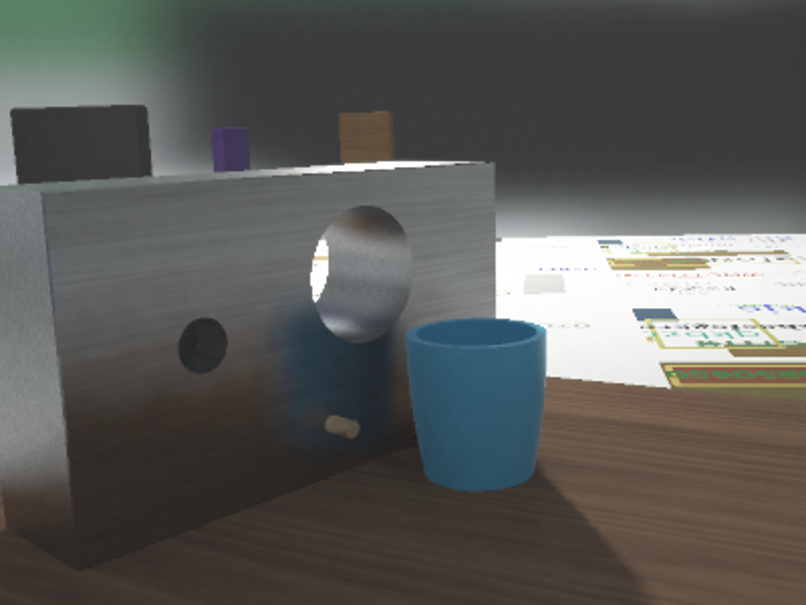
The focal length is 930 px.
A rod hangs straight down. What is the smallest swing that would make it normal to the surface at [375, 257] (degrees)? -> 85
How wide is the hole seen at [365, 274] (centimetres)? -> 4.7
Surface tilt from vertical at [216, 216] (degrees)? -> 0
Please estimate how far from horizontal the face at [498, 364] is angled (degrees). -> 89
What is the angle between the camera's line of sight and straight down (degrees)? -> 80
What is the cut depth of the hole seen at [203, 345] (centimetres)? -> 1.6
